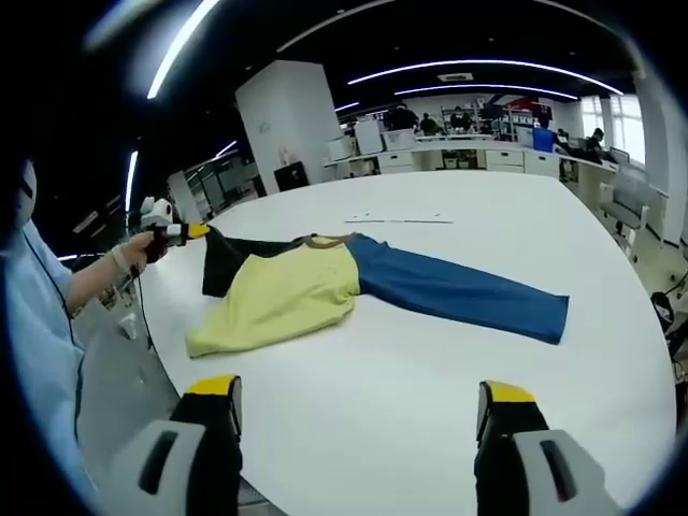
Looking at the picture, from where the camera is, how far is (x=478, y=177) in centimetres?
72.1

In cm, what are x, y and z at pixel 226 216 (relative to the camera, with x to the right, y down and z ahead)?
(-91.8, -41.8, 139.8)

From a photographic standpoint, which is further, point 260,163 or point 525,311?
point 260,163

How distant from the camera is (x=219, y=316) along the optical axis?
0.336 meters

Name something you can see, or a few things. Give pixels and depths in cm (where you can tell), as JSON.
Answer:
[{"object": "white table", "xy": [430, 376], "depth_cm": 19.6}, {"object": "light blue sleeve", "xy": [52, 264]}, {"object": "thin pale template strip", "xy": [399, 219], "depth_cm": 53.7}, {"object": "white pillar", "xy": [285, 118], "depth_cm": 235.4}]

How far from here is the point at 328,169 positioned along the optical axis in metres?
2.838

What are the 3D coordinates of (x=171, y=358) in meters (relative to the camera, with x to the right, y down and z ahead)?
(-0.358, 0.162, 0.314)

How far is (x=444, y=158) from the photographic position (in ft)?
12.909

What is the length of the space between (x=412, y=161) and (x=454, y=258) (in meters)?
2.058

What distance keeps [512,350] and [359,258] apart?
27.6cm

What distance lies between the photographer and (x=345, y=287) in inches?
12.80

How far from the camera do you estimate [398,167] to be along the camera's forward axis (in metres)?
2.122

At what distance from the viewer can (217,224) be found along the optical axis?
50.60 inches

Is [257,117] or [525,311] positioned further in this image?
[257,117]

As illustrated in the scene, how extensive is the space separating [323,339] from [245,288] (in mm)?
206

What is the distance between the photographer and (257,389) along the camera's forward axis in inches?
9.13

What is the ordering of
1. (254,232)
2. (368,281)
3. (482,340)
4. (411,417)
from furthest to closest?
(254,232) > (368,281) > (482,340) > (411,417)

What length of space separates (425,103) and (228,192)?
5.424 metres
